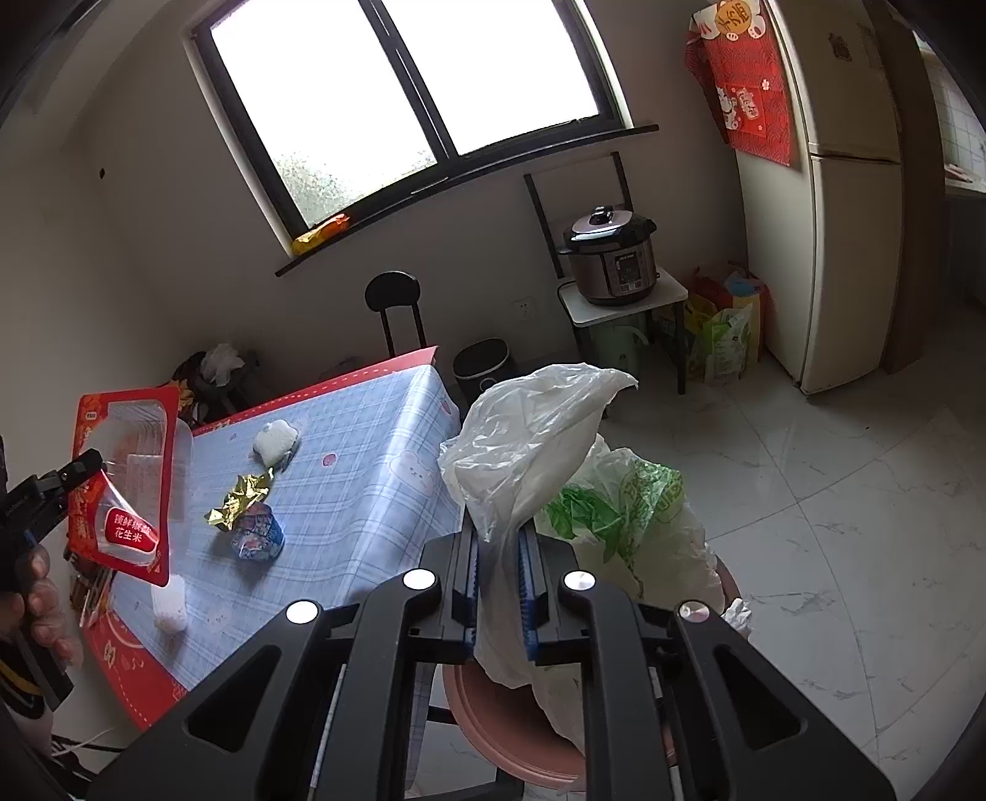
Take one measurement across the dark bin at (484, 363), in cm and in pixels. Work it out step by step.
Physical size: about 23.4 cm
Edge pixels: (458, 382), (509, 350)
Size in the image = sqrt((509 - 458)^2 + (382 - 350)^2) = 60 px
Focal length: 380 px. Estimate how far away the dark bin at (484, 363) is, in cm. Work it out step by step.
Depth = focal length * physical size / size in the image = 380 * 23.4 / 60 = 148.2 cm
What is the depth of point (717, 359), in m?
1.212
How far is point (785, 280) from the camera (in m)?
0.960
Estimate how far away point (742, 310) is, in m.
1.105
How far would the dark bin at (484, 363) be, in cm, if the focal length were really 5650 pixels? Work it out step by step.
Depth = focal length * physical size / size in the image = 5650 * 23.4 / 60 = 2203.5 cm
